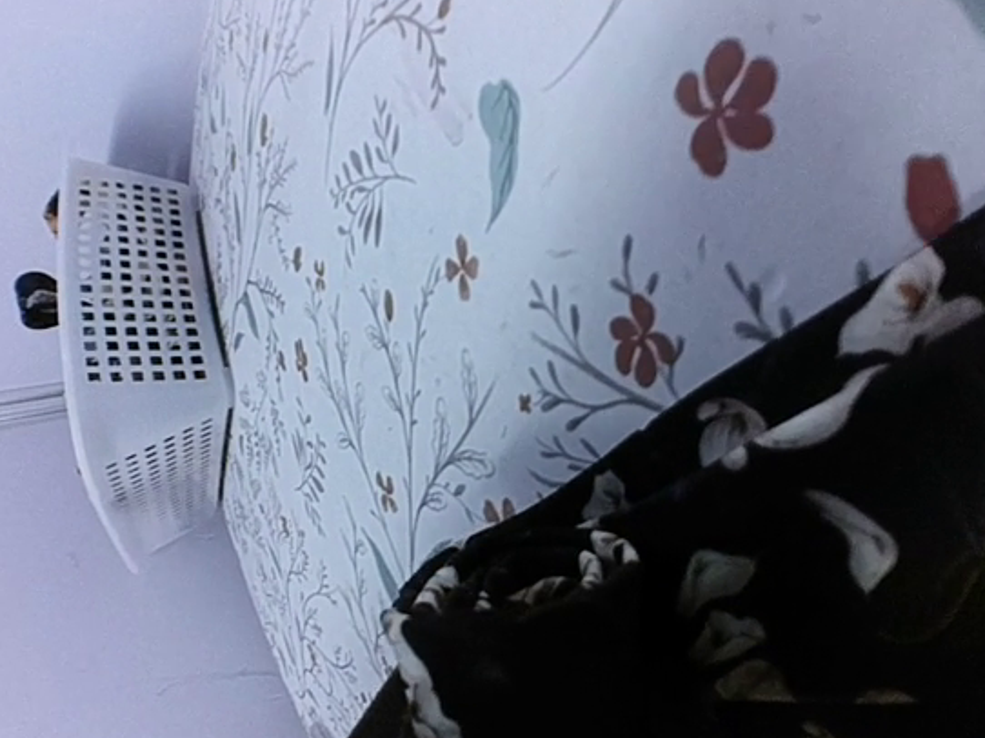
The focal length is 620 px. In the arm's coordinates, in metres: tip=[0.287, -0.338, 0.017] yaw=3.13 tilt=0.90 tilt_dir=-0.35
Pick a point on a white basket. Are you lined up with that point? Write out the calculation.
White basket: pixel (148, 377)
Where the gripper would land if lowered vertically: (611, 622)
Offset right in the image ≈ -0.324 m
Offset up in the image ≈ -0.008 m (measured parallel to the ground, though from here the point appears above the landing spot)
Image right, in the arm's axes = (cos(yaw), sin(yaw)) = (cos(3.13), sin(3.13)) = (-1.000, 0.012)
Image up, in the arm's axes = (-sin(yaw), cos(yaw)) = (-0.012, -1.000)
Move = offset right × image right + offset up × image up = -0.324 × (-1.000, 0.012) + (-0.008) × (-0.012, -1.000) = (0.324, 0.004) m
Goal = tip + move = (0.287, -0.338) + (0.324, 0.004) = (0.611, -0.334) m
Distance to move = √(0.324² + 0.004²) = 0.324 m
Lined up (within 0.02 m)? 0.324 ≥ 0.02, so no
